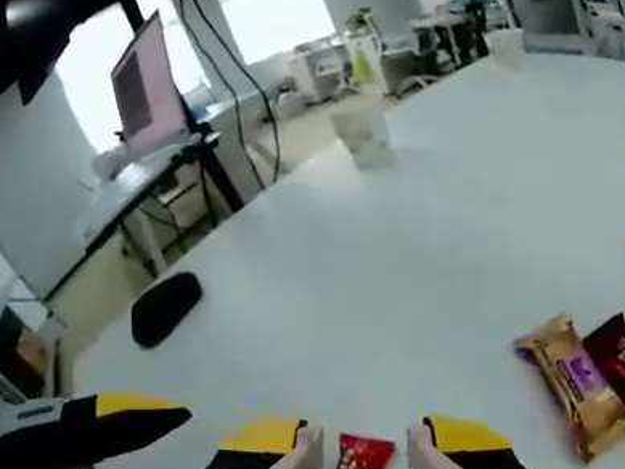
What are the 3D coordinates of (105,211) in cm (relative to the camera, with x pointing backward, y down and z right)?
(-49.8, -4.5, -35.3)

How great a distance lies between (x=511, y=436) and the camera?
0.13 metres

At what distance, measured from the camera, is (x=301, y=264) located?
322 mm

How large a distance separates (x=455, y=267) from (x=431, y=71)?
376.7cm

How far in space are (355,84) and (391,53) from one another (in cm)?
74.7

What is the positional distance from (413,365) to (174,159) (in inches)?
18.45

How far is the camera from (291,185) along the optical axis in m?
0.48

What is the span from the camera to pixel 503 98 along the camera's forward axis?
1.534 feet

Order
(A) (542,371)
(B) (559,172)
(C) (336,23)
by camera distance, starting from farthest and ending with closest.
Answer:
(C) (336,23)
(B) (559,172)
(A) (542,371)

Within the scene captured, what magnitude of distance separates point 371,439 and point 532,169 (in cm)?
29.7

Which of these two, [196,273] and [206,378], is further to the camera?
[196,273]

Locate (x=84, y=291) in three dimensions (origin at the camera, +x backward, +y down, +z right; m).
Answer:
(-2.915, 0.520, -2.396)

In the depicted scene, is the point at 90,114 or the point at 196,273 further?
the point at 90,114

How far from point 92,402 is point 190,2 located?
5070 mm

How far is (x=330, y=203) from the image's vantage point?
394mm

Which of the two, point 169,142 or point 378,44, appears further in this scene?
point 378,44

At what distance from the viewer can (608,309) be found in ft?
0.49

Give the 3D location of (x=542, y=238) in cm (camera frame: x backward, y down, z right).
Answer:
(-21.9, 0.0, 17.6)

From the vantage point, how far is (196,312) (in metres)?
0.33

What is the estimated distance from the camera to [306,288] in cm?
29.0

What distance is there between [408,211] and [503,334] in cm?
16.6

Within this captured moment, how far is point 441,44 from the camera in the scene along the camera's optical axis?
302.3 cm

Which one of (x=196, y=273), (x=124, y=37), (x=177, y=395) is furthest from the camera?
(x=124, y=37)
